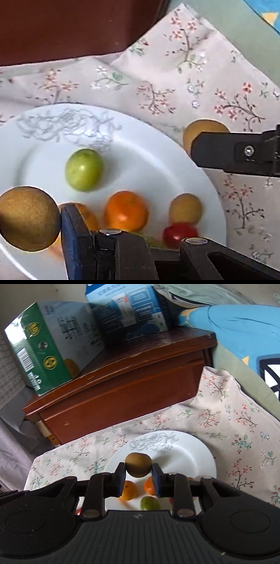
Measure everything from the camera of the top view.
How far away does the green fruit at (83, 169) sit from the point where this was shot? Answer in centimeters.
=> About 29.4 cm
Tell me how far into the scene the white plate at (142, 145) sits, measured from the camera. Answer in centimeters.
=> About 37.4 cm
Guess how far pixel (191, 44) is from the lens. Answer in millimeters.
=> About 442 mm
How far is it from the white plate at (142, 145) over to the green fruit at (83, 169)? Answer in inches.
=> About 3.6 in
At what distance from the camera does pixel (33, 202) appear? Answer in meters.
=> About 0.140 m
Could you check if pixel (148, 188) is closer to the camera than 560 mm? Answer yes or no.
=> Yes
